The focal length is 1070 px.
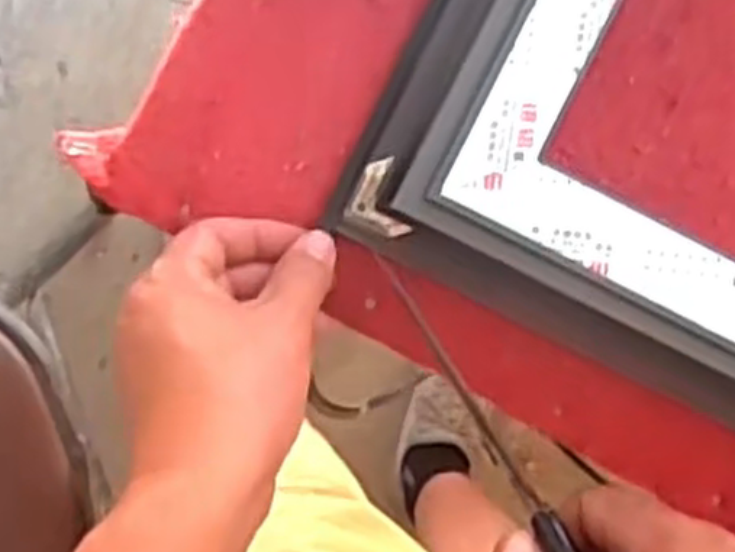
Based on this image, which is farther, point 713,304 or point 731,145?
point 731,145

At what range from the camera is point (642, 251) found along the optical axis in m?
0.468

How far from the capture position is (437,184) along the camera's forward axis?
0.462 m

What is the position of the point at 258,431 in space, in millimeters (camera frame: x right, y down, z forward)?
(-43, 61, 427)

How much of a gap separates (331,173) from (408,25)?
0.081 m

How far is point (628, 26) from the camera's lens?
523mm

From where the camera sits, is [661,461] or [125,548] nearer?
[125,548]

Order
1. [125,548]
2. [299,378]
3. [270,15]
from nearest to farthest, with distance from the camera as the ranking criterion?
[125,548] < [299,378] < [270,15]

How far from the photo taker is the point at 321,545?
25.92 inches

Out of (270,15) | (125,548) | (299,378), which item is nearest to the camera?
(125,548)

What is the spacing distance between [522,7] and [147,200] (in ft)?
0.666

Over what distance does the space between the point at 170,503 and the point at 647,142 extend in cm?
28.7

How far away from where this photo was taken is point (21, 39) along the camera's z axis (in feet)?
4.377

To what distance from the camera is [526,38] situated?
454 millimetres

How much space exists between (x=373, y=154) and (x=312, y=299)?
0.282 feet

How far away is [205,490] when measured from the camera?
16.12 inches

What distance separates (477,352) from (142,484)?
19.8 cm

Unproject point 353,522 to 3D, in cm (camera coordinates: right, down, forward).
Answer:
(-0.9, 16.0, 70.9)

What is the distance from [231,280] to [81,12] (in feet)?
3.071

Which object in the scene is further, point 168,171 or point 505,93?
point 168,171

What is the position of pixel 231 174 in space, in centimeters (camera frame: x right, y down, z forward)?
(-6.7, -5.0, 52.4)

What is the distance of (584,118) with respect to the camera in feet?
1.719

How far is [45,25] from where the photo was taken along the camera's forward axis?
1.332 metres
